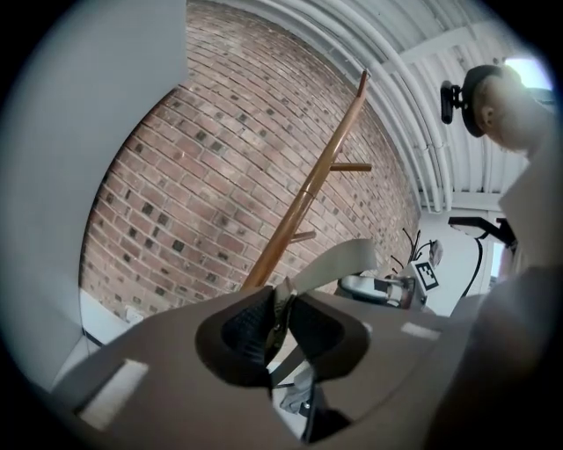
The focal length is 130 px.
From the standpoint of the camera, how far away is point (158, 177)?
384mm

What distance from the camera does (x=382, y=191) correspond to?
88.9 centimetres

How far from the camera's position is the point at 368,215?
833 millimetres

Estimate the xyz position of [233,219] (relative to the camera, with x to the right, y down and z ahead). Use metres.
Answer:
(-0.184, -0.016, 0.512)

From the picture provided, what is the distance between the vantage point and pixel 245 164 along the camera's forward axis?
506mm

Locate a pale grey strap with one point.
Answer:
(344, 259)

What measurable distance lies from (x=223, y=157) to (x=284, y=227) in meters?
0.427

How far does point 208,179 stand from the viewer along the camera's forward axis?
46.0cm

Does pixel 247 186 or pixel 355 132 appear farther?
pixel 355 132

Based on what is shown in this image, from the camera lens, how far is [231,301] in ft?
0.223

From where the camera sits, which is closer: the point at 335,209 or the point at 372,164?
the point at 335,209

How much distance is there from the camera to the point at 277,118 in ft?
1.739

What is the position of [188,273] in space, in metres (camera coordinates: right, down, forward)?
(-0.371, 0.207, 0.461)

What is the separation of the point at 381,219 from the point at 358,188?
0.389m

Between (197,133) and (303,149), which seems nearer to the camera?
(197,133)

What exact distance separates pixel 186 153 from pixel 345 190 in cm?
80.8

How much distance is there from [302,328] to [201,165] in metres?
0.564

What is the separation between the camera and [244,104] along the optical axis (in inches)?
18.31
